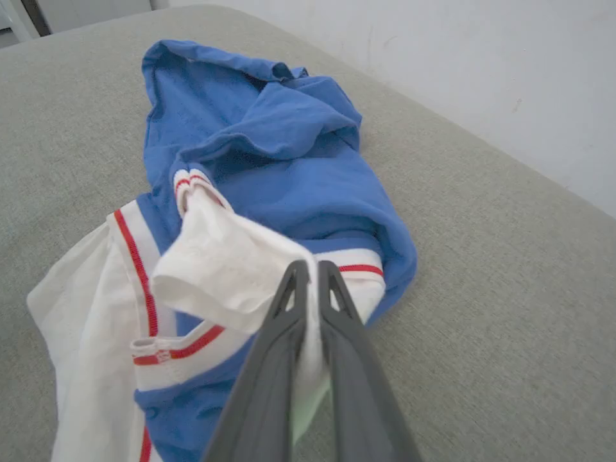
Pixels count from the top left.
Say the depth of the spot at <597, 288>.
The depth is 8.8 in.
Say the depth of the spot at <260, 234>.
The depth is 4.3 in.
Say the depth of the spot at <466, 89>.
The depth is 18.5 in.
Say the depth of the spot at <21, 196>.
The depth is 9.2 in.
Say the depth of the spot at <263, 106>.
The depth is 8.6 in.
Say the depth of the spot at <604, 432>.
The depth is 6.3 in.
